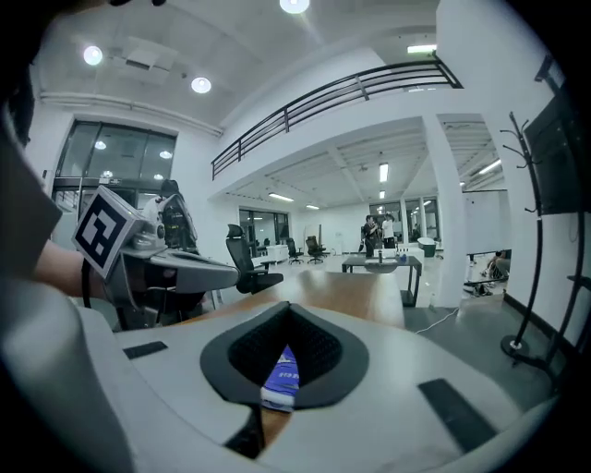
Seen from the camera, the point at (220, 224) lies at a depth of 441.5cm.
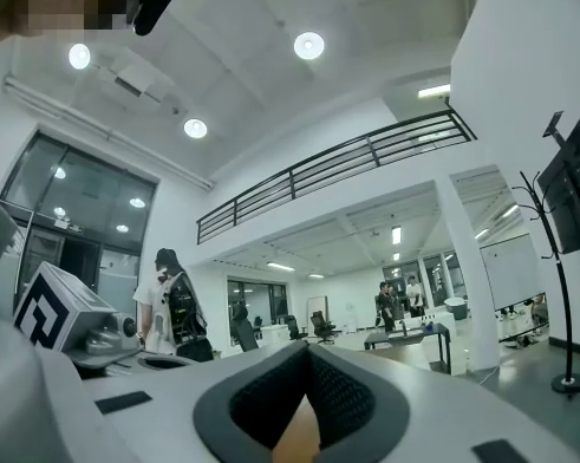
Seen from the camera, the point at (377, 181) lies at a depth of 223.4cm.
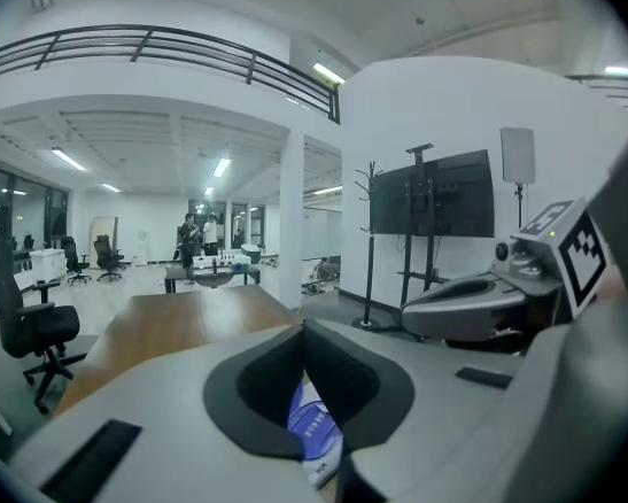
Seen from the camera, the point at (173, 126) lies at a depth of 151.9cm.
